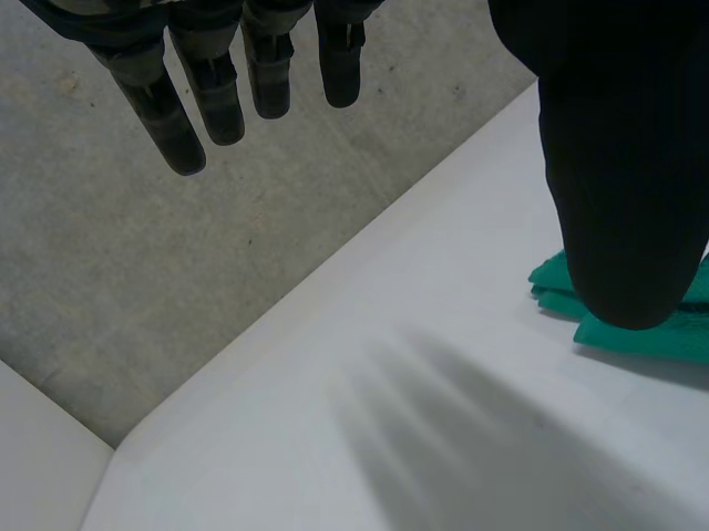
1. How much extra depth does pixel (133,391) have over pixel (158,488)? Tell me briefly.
Pixel (133,391) is 22.4 cm farther back.
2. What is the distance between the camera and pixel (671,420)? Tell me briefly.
Pixel (671,420) sits about 16.6 cm away.
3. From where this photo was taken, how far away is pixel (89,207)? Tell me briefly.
The depth is 59.7 cm.
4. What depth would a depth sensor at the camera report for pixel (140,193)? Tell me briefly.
61.2 cm from the camera.
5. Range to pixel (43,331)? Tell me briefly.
Around 60.5 cm.
